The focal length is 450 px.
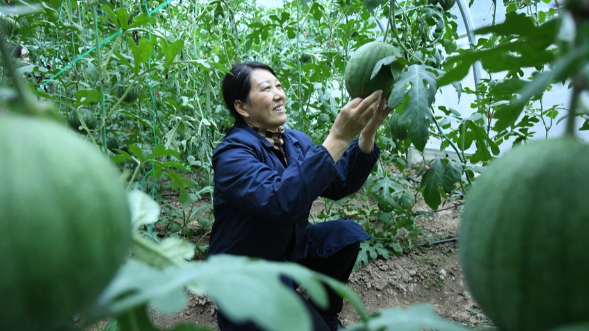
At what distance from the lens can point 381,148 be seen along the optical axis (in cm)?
324

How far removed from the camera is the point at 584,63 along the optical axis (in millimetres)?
508

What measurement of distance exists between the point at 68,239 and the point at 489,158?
79.9 inches

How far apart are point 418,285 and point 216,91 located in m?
2.18

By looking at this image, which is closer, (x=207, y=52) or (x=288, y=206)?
(x=288, y=206)

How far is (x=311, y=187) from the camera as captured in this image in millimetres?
1966

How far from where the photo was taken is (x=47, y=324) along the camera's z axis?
0.40 meters

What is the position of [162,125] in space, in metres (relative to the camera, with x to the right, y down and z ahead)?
(-0.98, -0.30, 3.29)

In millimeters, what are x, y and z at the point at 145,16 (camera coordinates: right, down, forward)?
(-612, -612, 1817)

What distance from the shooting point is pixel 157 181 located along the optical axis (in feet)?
14.9

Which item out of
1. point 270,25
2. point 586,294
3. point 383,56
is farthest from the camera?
point 270,25

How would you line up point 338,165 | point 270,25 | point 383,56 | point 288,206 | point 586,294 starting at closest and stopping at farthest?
point 586,294 < point 383,56 < point 288,206 < point 338,165 < point 270,25

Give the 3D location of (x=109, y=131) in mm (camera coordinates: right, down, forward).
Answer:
(-1232, -227, 2956)

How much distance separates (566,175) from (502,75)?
17.3ft

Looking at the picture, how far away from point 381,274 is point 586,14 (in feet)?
10.2

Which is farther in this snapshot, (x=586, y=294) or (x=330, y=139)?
(x=330, y=139)

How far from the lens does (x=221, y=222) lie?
241cm

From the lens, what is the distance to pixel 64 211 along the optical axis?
1.26 feet

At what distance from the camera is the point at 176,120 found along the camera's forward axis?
305 centimetres

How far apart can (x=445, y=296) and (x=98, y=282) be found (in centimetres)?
319

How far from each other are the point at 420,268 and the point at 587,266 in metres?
3.18

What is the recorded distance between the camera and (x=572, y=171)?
507 mm
